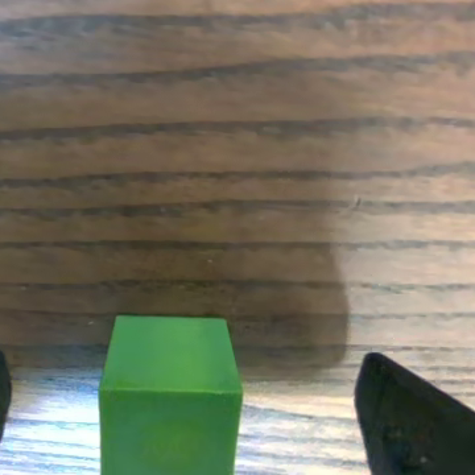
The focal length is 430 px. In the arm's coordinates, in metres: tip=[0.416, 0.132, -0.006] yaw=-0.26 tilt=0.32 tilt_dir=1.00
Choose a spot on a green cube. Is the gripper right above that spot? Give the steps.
Green cube: pixel (170, 393)
Going straight down, the gripper lands at: (184, 370)
Error right in the picture ~ -0.003 m
Error up in the picture ~ 0.007 m, after correcting for the viewing angle (in raw pixels, the point is below the landing spot)
Picture right, in the arm's axes = (cos(yaw), sin(yaw)) = (cos(-0.26), sin(-0.26)) = (0.966, -0.257)
Picture up, in the arm's axes = (-sin(yaw), cos(yaw)) = (0.257, 0.966)
Move = error right * picture right + error up * picture up = -0.003 * (0.966, -0.257) + 0.007 * (0.257, 0.966) = (-0.001, 0.008) m
Goal = tip + move = (0.416, 0.132) + (-0.001, 0.008) = (0.415, 0.140) m
Length of the move = sqrt((-0.001)**2 + 0.008**2) = 0.008 m
Lined up (within 0.02 m)? 0.008 < 0.02, so yes
